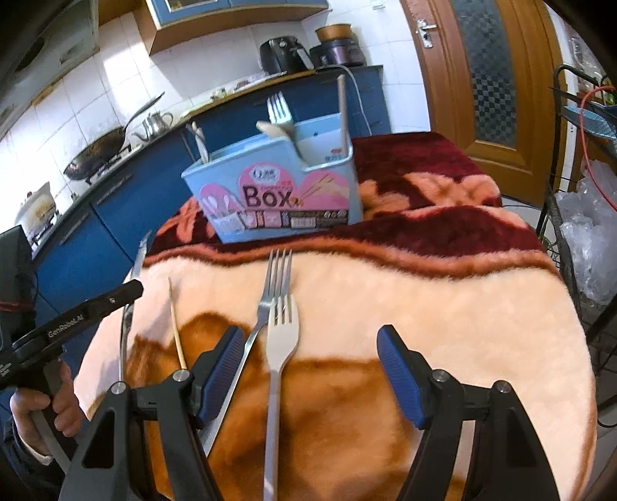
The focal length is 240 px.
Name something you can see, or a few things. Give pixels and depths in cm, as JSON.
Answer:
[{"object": "single wooden chopstick", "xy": [175, 328], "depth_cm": 20.6}, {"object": "light handle", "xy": [199, 141], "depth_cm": 25.2}, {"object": "wooden stick", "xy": [341, 100], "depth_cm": 15.7}, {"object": "steel fork", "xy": [276, 278], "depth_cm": 20.5}, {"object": "blanket", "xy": [444, 308], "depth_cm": 14.4}, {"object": "paler fork", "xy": [284, 332], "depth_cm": 17.2}]

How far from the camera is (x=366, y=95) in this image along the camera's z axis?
106.8 cm

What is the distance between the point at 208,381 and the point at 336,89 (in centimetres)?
127.1

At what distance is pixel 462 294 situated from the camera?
5.73 inches

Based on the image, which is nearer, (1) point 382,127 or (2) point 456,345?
(2) point 456,345

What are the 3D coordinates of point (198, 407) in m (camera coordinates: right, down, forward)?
(-0.037, 0.047, 0.063)

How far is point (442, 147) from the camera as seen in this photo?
32.7cm

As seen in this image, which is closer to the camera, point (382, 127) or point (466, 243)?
point (466, 243)

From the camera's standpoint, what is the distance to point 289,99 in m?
0.806

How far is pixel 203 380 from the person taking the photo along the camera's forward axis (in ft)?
0.240

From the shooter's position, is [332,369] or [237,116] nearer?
[332,369]

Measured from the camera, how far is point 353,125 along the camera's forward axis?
3.612 ft

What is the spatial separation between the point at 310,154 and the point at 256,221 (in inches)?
3.90

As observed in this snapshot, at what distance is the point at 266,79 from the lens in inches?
30.24

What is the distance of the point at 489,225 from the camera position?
17.8 cm

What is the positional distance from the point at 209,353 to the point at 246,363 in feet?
0.268

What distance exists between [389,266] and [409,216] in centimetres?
6.8

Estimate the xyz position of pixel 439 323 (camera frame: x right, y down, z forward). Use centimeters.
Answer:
(8.7, 3.7, 13.8)
